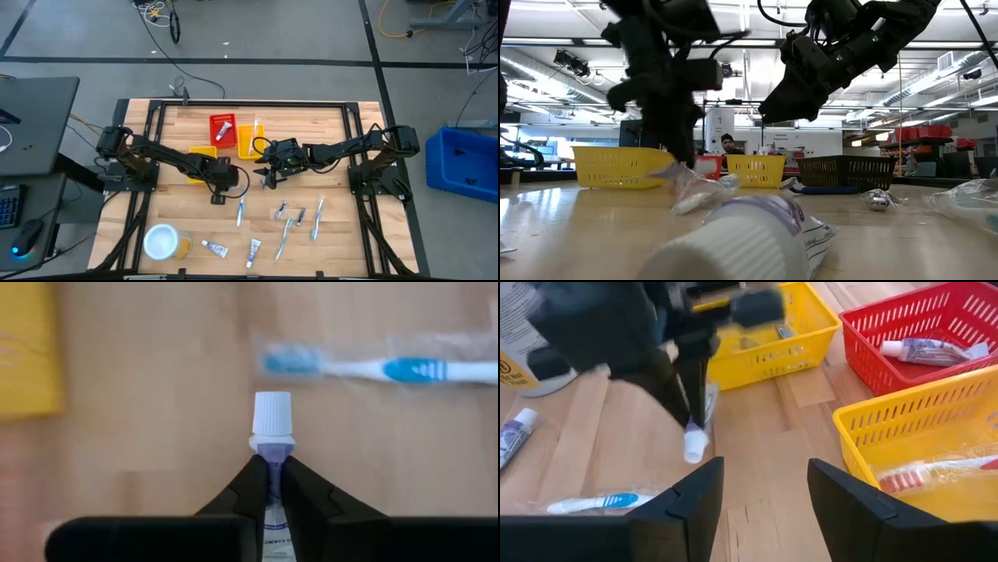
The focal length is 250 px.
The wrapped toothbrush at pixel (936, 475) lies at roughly 18.1 centimeters from the camera.
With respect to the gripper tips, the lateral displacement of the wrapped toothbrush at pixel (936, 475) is 12.7 centimeters to the right.
